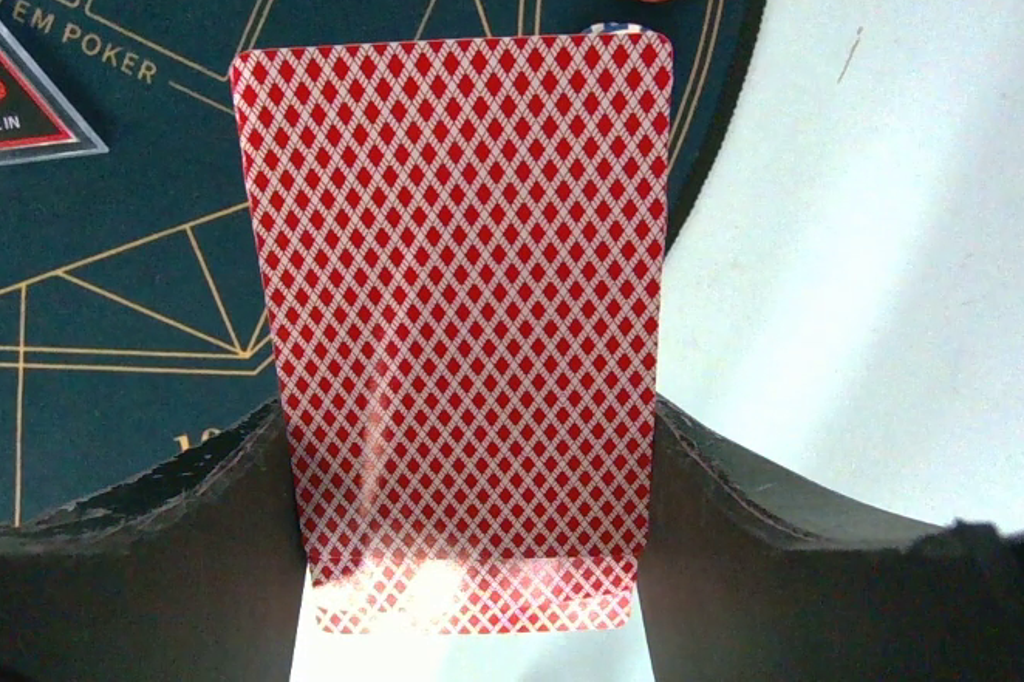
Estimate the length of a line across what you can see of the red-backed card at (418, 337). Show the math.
Physical size: about 6.1 cm
Edges: (274, 342), (655, 329)
Size in pixels = sqrt((655 - 274)^2 + (342 - 329)^2) = 381 px
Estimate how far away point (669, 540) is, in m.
0.104
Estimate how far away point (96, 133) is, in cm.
26.9
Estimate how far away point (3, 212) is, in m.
0.271
